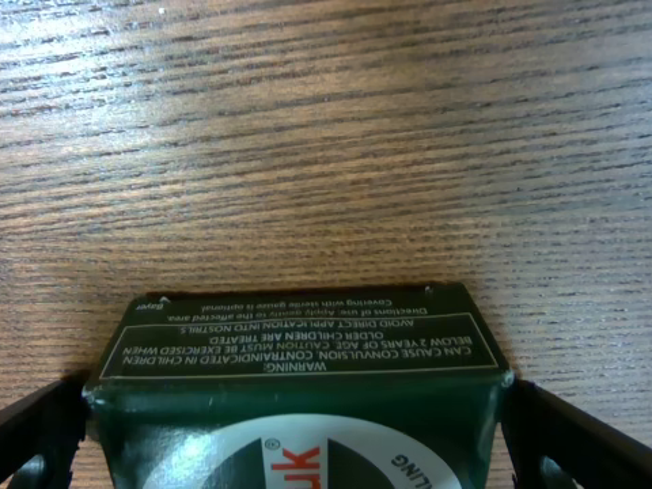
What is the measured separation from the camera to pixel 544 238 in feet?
0.29

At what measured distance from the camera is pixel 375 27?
72 millimetres

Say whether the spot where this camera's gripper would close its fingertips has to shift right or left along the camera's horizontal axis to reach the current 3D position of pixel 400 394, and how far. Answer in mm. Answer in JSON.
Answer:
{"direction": "right", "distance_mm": 18}

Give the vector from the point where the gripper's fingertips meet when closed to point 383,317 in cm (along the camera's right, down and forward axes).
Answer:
(1.8, -2.1, -1.4)

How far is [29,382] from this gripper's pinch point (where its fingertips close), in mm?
62

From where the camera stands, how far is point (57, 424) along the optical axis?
3.24 inches

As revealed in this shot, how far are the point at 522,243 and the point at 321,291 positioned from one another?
0.04 metres

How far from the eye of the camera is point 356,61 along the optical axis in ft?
0.24

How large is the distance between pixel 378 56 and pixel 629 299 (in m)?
0.07

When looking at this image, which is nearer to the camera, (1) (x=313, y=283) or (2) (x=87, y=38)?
(2) (x=87, y=38)

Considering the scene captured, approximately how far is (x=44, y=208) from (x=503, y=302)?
0.09 metres

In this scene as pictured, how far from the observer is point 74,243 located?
0.276 feet

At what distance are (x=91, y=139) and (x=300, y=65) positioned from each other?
40 millimetres

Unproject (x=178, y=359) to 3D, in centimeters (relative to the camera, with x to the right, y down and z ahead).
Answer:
(-2.5, 1.9, 7.2)

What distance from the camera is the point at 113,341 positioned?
77 millimetres

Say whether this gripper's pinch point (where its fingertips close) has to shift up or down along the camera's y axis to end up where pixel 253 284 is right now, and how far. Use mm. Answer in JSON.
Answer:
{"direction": "up", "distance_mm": 26}

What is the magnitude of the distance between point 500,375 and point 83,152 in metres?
0.08

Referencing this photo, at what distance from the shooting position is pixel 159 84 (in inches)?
2.89

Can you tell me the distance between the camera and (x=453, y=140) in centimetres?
8.0

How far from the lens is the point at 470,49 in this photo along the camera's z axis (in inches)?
2.91

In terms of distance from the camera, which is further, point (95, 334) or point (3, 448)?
point (95, 334)

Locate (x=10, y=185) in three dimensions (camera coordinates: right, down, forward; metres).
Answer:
(-0.060, -0.011, 0.079)

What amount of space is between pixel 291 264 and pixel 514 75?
0.05m

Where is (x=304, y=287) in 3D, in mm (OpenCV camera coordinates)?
(-4, 9, 90)
